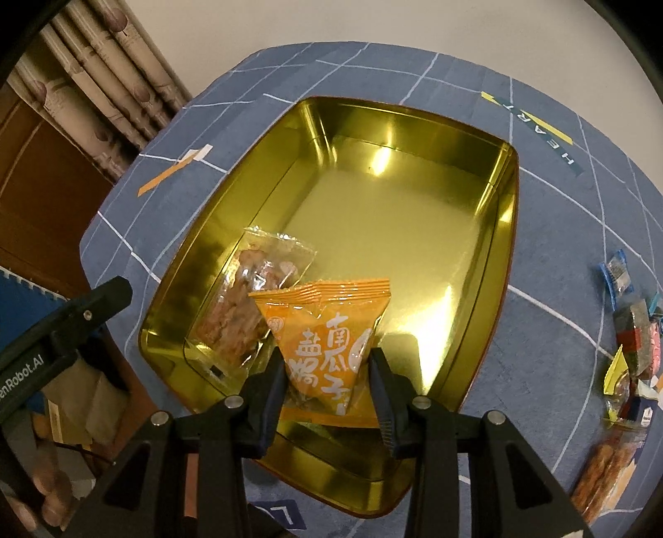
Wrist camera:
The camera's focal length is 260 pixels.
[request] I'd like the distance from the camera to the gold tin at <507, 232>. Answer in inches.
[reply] 4.4 inches
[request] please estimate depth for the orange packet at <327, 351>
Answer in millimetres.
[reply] 107 millimetres
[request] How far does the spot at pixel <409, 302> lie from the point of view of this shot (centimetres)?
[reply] 15.4 centimetres
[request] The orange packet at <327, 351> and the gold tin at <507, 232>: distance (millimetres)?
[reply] 115 millimetres
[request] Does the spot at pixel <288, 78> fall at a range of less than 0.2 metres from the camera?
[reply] No
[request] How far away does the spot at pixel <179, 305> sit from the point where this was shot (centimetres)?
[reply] 15.4 centimetres
